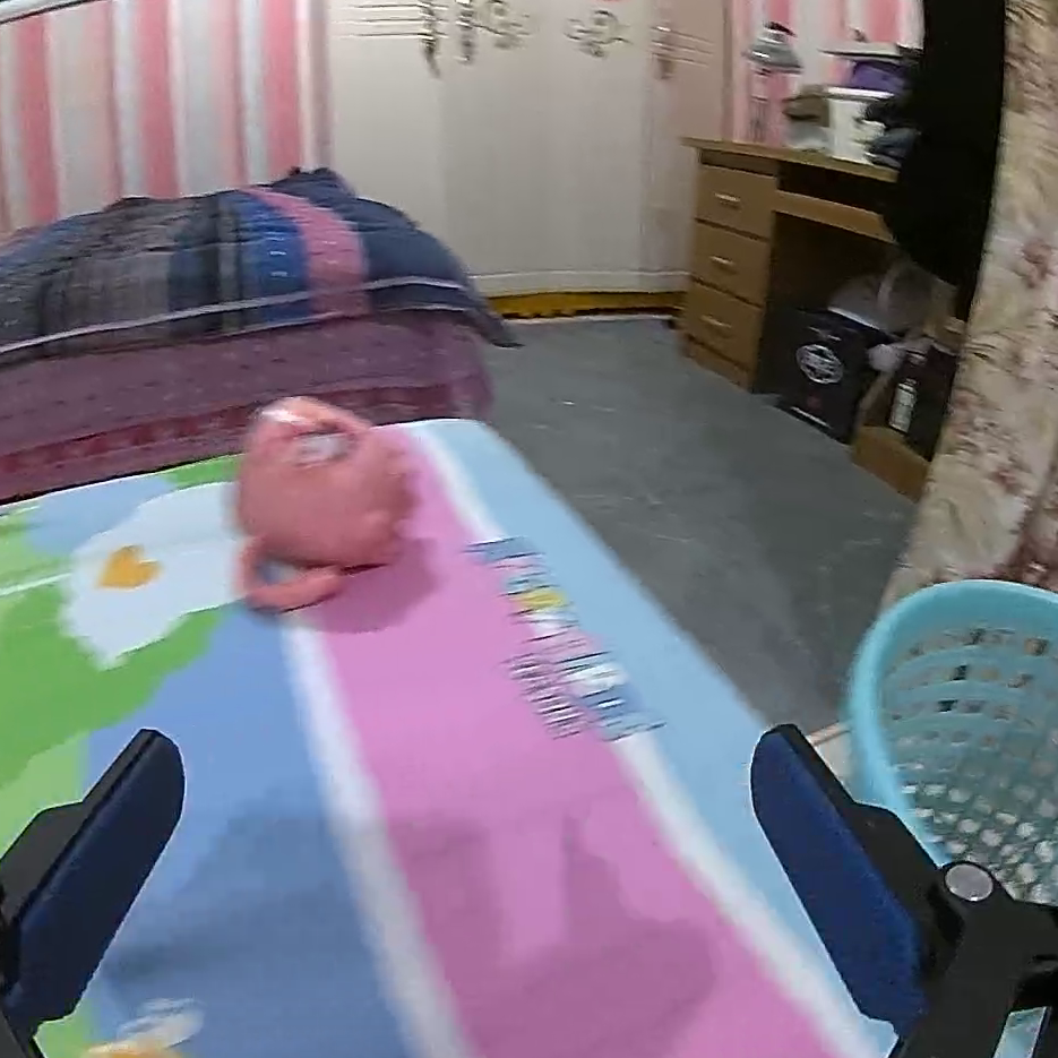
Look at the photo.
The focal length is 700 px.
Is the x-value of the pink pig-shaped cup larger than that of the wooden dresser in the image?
No
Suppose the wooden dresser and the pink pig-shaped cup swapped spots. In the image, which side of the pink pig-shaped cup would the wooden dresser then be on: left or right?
Left
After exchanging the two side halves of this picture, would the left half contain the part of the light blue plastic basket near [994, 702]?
Yes
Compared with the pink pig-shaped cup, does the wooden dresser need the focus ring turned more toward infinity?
Yes
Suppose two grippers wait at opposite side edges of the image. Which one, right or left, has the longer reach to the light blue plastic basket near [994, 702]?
Left
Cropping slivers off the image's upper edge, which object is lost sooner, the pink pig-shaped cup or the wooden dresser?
The wooden dresser
